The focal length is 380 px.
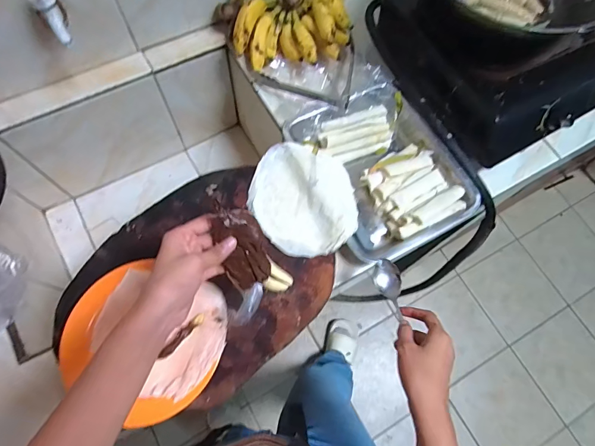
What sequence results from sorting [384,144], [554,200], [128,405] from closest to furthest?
[128,405]
[384,144]
[554,200]

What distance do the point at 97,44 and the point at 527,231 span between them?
59.51 inches

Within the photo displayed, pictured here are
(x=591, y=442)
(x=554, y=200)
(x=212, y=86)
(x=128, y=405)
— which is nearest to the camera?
(x=128, y=405)

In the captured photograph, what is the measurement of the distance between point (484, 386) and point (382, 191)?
102.7 centimetres

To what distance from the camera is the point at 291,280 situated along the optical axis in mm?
582

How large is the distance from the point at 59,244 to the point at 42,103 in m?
0.341

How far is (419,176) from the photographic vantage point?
64.1cm

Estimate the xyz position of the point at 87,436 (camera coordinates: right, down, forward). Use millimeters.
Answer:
(-179, 182, 320)

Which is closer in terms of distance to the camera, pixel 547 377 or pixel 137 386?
pixel 137 386

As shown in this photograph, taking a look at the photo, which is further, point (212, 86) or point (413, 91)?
point (212, 86)

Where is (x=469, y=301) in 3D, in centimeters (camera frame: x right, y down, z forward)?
(62.7, 28.7, 137.2)

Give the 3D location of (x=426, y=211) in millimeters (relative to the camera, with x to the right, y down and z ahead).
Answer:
(212, -18, 618)

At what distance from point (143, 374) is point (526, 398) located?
136.4cm

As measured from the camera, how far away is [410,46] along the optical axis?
27.92 inches

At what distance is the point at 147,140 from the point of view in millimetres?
876

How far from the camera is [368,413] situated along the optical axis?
125.5 centimetres

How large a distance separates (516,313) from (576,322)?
20.2cm

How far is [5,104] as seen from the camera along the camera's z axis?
677 mm

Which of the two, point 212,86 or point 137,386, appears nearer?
point 137,386

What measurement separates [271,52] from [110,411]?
64.8 centimetres

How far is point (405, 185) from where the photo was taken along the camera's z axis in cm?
63.7

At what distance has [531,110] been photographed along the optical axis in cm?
62.3

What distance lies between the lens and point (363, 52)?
29.69 inches
